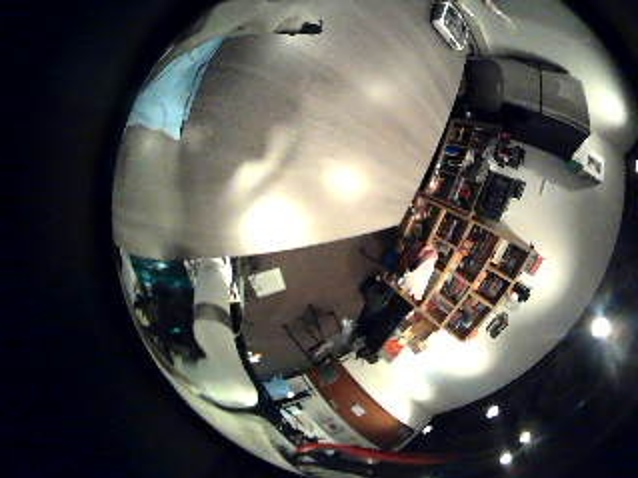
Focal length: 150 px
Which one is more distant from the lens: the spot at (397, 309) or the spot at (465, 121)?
the spot at (397, 309)

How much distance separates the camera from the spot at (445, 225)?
1.43 meters

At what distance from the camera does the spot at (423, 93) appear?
0.21 meters

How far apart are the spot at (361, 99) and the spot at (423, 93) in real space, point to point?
0.22 meters

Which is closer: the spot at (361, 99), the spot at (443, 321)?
the spot at (361, 99)

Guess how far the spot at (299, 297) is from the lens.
1.71 meters

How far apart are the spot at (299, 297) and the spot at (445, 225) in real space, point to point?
1.97 meters

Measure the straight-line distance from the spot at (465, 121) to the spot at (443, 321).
2.74 meters

